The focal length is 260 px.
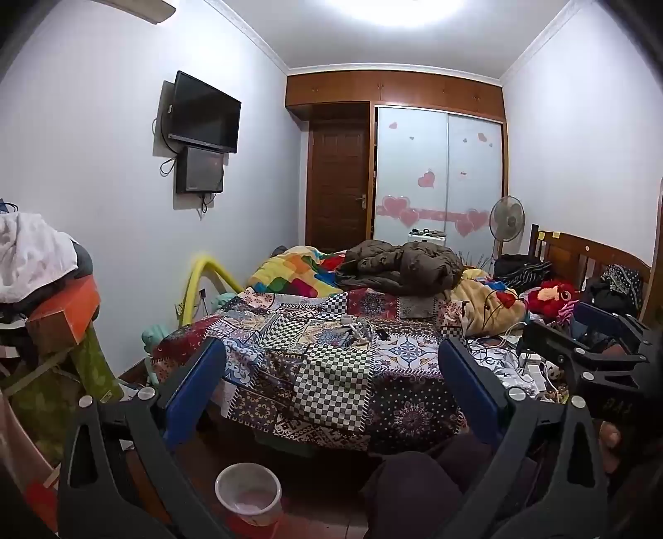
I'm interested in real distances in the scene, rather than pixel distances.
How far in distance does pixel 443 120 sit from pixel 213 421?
10.236ft

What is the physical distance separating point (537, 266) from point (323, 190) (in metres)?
2.682

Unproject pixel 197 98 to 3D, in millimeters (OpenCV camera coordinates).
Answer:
(-814, -1023, 1128)

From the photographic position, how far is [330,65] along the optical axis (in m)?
2.232

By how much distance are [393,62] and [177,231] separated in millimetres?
2688

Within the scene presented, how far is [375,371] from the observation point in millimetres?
623

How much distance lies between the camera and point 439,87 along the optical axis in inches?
82.22

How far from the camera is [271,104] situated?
7.156 ft

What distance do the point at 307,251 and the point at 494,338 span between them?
3.632ft

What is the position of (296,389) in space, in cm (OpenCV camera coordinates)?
(-9.3, 31.6, 59.8)

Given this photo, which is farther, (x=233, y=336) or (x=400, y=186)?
(x=400, y=186)

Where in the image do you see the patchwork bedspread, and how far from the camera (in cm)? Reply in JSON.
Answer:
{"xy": [332, 365], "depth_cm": 64.6}

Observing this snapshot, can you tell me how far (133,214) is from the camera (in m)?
0.977

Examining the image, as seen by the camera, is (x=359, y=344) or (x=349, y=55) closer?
(x=359, y=344)

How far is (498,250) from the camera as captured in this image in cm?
217.1

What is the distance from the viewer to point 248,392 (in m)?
0.597

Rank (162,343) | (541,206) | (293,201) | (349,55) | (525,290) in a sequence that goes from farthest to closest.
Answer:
(293,201)
(349,55)
(541,206)
(525,290)
(162,343)

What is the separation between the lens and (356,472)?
0.691m
